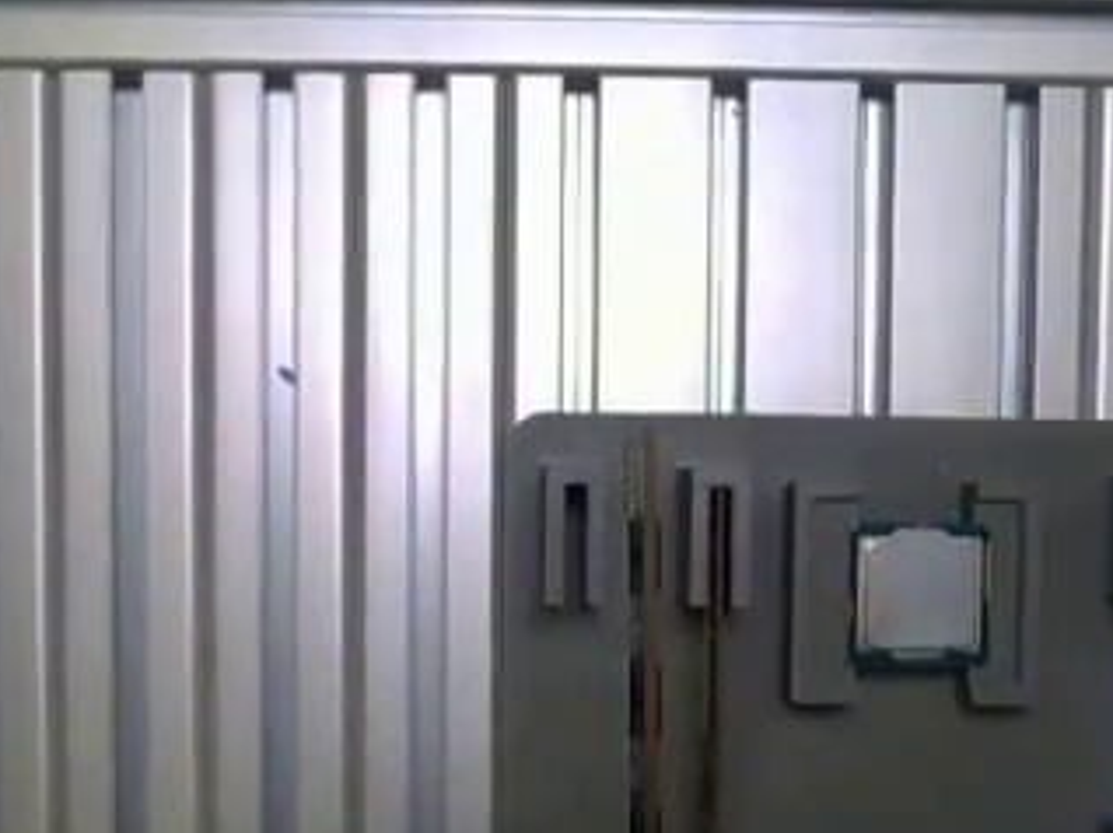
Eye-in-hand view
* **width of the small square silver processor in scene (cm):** 3.3
